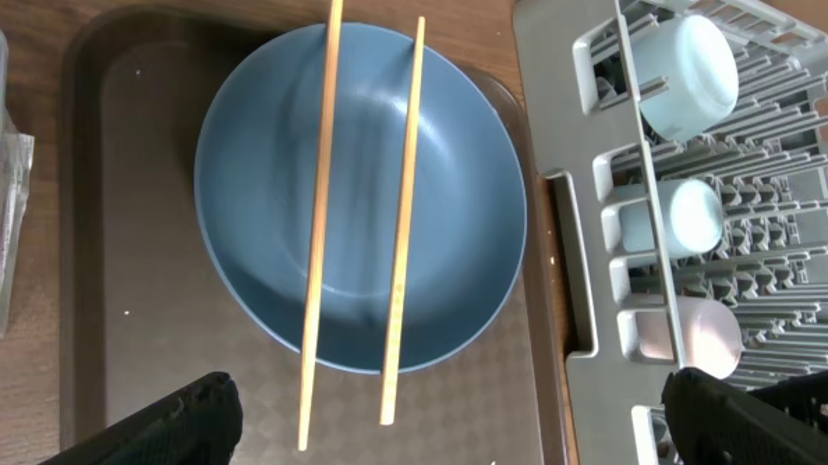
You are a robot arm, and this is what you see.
how much do we shift the wrist sideways to center the fingers on the light-blue bowl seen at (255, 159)
Measure in m. Roughly is fine. Number only. Positive means right.
-0.11
Is the light-blue bowl beyond where the jaws end up after a 0.1m advance along their pointing direction?
yes
